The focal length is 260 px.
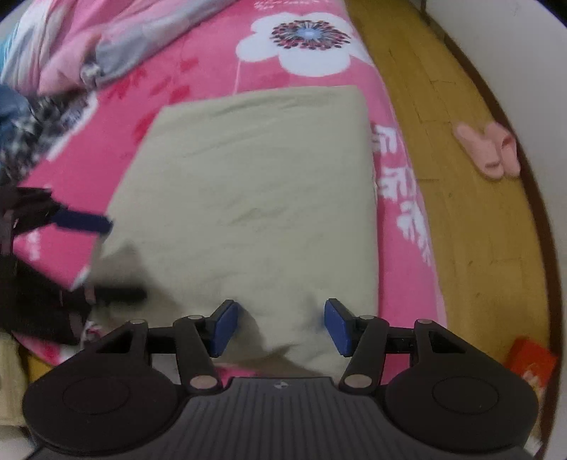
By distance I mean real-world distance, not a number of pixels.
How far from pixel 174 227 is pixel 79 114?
1.675ft

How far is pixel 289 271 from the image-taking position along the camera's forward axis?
157mm

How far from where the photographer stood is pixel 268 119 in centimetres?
20.4

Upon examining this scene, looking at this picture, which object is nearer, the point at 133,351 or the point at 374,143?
the point at 133,351

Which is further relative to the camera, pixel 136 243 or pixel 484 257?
pixel 484 257

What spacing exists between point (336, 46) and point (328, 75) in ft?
0.279

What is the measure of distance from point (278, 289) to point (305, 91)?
0.171 meters

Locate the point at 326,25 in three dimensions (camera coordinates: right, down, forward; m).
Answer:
(0.074, -0.354, 0.316)

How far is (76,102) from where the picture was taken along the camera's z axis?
44.9cm

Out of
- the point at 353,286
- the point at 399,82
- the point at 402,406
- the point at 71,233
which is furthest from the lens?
the point at 399,82

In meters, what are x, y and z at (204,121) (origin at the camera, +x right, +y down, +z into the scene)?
(-0.071, -0.113, 0.220)

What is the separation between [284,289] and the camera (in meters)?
0.152

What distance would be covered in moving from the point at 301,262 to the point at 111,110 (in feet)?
1.493

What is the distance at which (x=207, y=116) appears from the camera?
22.1cm

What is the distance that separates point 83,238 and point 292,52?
358 millimetres

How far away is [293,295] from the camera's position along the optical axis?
5.91 inches

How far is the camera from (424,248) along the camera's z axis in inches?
7.20

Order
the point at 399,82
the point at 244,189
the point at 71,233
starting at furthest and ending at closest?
the point at 399,82, the point at 71,233, the point at 244,189

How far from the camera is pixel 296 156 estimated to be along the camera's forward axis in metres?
0.187

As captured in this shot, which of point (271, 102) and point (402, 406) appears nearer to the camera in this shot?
point (402, 406)

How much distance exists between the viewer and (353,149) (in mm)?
181

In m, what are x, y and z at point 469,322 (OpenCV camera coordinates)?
(0.484, 0.203, 0.536)

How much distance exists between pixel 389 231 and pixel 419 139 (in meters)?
0.751
